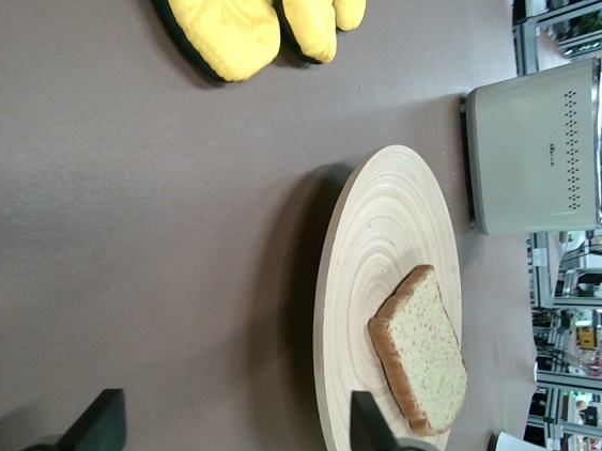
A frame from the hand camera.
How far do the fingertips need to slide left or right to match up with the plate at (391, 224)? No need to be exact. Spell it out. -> right by five inches
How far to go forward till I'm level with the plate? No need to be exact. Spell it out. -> nine inches
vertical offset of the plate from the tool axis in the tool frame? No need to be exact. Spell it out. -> up by three inches
